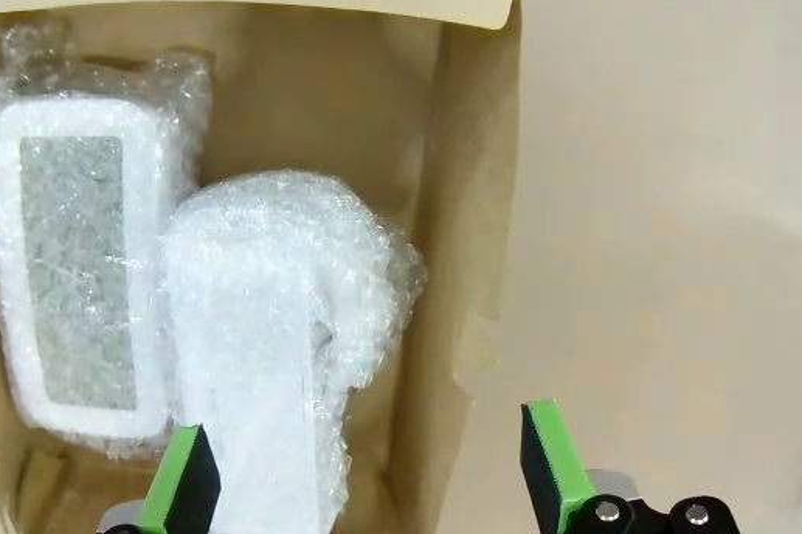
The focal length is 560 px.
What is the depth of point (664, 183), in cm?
26.3
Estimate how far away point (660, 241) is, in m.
0.274
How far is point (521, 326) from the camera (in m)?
0.282
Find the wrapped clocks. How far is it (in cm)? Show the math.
Position in the image: (269, 356)
Edge pixels: (175, 368), (388, 356)
Apparent size = √((388 - 175)² + (368 - 356)²) = 213 px
True size ≈ 7.1 cm
Distance from the camera = focal length · true size / apparent size = 560 · 7.1 / 213 = 18.7 cm
